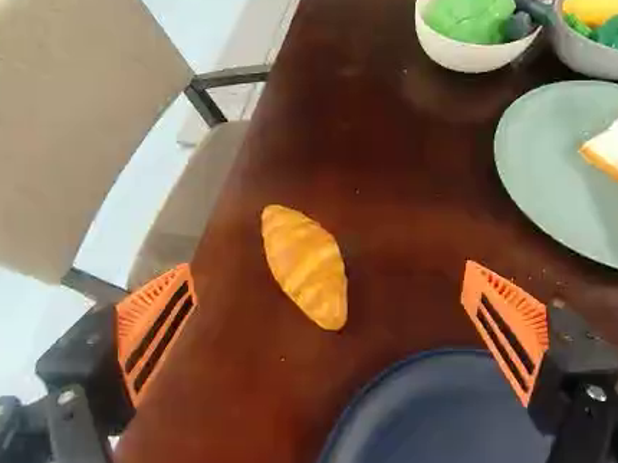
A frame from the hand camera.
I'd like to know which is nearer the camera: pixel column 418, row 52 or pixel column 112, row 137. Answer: Pixel column 418, row 52.
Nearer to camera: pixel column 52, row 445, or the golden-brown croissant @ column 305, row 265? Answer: Pixel column 52, row 445.
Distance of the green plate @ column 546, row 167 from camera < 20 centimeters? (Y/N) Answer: N.
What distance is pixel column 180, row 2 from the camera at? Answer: 188.4 centimeters.
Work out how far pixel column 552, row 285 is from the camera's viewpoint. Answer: 31.8 centimeters.
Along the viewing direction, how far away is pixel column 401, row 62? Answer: 47.7 centimeters.
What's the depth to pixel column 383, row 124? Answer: 42.9 centimeters.
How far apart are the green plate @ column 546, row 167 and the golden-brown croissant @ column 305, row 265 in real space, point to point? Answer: 29.3 centimeters.
